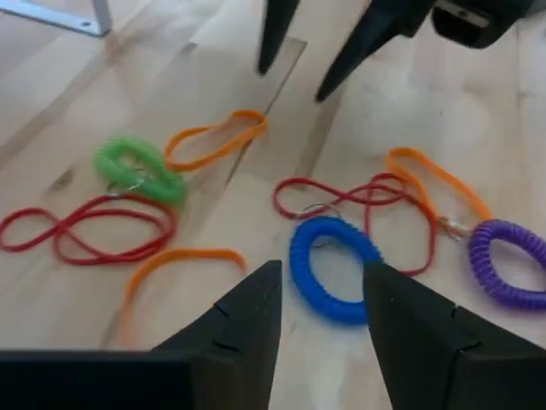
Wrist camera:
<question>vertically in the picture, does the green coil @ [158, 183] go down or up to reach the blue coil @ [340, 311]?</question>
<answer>down</answer>
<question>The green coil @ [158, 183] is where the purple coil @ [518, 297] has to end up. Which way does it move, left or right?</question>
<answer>left</answer>
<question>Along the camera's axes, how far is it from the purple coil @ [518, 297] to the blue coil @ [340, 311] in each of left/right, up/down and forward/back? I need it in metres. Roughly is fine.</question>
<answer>left by 0.09 meters, down by 0.00 meters and back by 0.01 meters</answer>
